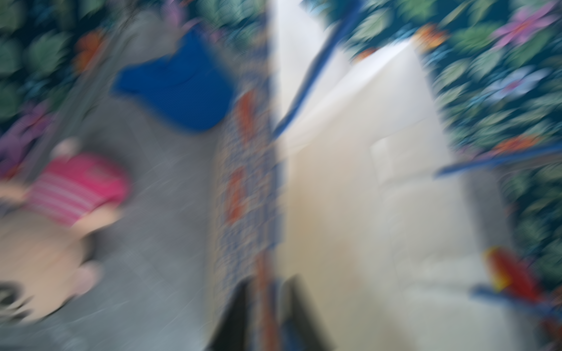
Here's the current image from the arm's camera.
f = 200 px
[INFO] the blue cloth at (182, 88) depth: 34.3cm
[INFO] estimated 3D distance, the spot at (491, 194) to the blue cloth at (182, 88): 90.2cm
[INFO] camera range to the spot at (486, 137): 59.2cm
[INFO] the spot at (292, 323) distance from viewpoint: 6.2cm
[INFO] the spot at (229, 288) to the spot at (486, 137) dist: 83.3cm
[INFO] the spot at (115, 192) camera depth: 26.3cm
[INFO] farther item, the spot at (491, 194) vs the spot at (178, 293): The spot at (491, 194)
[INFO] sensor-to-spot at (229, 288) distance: 18.0cm
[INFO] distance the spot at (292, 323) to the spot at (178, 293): 29.6cm
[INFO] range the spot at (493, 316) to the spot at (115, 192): 37.2cm
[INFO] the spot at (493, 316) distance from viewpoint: 11.4cm
